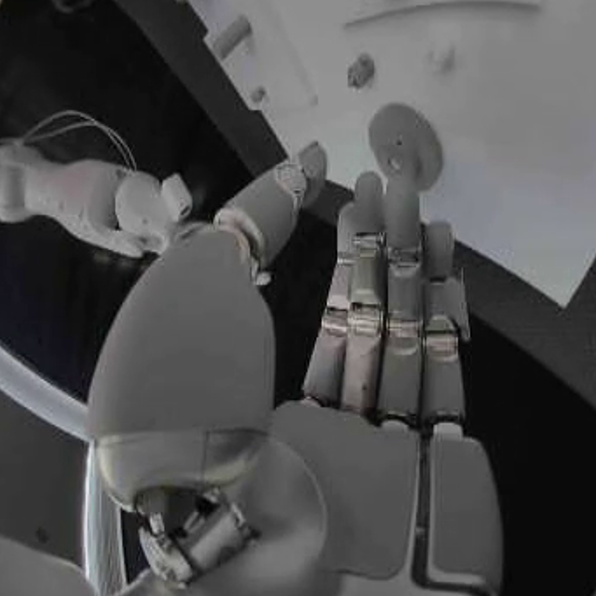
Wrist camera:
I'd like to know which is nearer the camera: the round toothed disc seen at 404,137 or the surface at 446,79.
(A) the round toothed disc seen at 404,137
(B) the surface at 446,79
B
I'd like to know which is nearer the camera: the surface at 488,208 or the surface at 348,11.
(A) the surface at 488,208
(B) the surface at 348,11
B
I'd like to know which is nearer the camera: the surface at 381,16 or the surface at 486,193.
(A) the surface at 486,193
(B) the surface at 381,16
B
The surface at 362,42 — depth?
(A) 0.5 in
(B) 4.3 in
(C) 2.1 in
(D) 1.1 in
B
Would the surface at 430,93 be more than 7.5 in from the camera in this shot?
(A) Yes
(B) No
B
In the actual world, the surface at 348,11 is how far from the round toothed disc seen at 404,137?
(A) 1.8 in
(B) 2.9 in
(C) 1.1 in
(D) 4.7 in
B
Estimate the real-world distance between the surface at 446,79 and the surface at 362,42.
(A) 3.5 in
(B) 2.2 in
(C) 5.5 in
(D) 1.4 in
B
